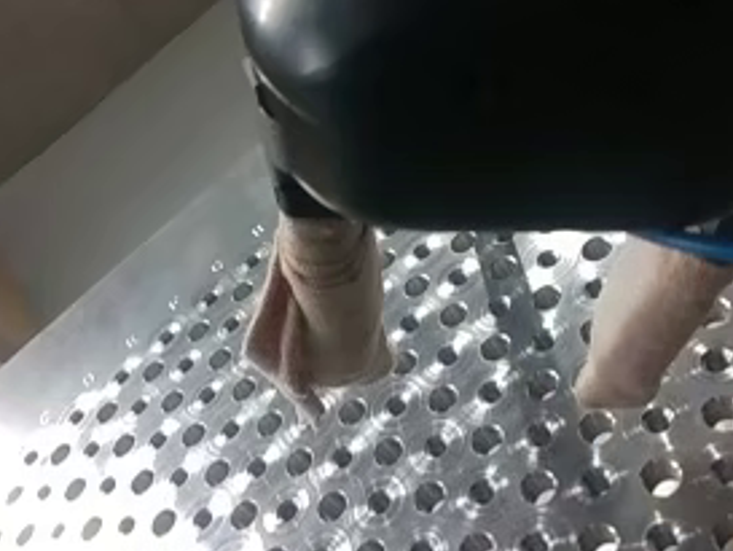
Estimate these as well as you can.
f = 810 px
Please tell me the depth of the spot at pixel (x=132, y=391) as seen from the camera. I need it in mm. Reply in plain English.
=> The distance between the lens and the spot at pixel (x=132, y=391) is 284 millimeters.
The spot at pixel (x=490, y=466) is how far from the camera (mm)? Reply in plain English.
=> In this image, the depth of the spot at pixel (x=490, y=466) is roughly 194 millimeters.
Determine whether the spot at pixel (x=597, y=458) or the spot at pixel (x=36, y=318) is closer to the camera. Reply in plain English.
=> Of the spot at pixel (x=597, y=458) and the spot at pixel (x=36, y=318), nearest the camera position is the spot at pixel (x=597, y=458).
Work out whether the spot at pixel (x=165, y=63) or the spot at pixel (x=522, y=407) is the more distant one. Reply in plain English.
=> Between the spot at pixel (x=165, y=63) and the spot at pixel (x=522, y=407), the greater distance from the camera belongs to the spot at pixel (x=165, y=63).
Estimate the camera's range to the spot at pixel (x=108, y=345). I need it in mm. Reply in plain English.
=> The spot at pixel (x=108, y=345) appears at a camera distance of 309 millimeters.
